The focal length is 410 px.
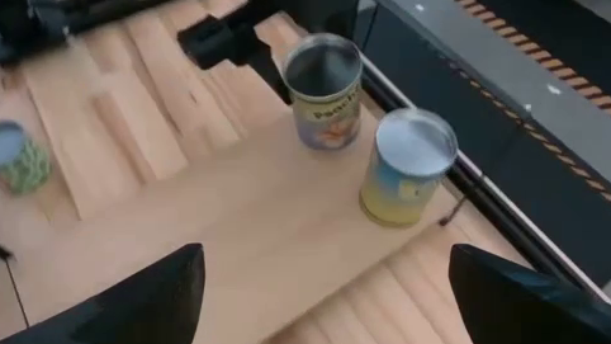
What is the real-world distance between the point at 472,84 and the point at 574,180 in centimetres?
55.9

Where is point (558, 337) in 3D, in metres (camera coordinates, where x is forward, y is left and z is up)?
(0.070, -0.043, -0.028)

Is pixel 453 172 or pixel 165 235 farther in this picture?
pixel 453 172

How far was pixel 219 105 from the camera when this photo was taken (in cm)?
54.7

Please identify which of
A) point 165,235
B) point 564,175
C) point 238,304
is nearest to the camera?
point 238,304

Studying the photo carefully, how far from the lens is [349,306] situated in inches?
16.01

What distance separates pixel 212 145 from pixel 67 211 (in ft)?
0.59

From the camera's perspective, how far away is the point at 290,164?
44.5cm

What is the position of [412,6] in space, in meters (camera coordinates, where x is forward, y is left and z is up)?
(2.093, -0.532, 0.819)

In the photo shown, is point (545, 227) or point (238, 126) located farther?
point (545, 227)

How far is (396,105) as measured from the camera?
1.752 ft

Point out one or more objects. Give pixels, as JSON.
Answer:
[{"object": "shelf board", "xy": [211, 249]}]

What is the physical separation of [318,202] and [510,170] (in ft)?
4.46

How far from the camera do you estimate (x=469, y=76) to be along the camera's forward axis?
1790mm

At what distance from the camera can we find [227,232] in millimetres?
400

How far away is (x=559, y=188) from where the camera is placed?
59.82 inches

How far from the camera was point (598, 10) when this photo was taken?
209.3cm

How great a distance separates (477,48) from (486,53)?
4.8 cm
